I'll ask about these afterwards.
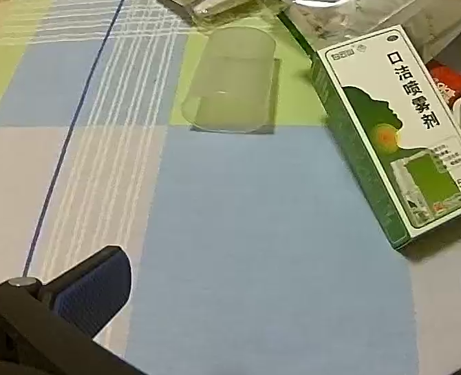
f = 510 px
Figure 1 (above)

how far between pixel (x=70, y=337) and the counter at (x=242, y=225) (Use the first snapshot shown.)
21.3 centimeters
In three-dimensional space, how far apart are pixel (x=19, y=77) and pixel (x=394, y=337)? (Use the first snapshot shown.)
33.8 centimeters
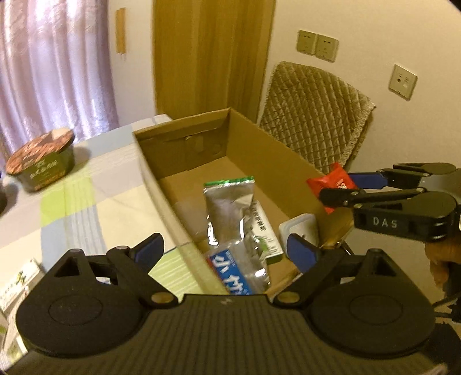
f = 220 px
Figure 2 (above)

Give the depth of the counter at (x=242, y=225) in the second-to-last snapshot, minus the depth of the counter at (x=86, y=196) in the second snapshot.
-10.0 centimeters
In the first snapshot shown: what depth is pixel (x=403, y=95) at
26.1 centimeters
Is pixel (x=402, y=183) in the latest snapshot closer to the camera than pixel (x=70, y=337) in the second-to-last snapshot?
No
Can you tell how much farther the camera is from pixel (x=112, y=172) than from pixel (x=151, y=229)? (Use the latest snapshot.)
9.6 centimeters
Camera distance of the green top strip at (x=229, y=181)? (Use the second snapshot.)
33.6 centimeters
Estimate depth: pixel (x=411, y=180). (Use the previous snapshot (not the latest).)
24.8 centimeters
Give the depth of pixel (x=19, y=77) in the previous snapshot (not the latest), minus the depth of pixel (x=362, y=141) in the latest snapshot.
-23.3 centimeters
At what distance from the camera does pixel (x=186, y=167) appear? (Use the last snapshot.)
46.8 centimeters
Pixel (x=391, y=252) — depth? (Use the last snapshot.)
64.8 centimeters
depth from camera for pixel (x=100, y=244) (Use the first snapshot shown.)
29.6 centimeters
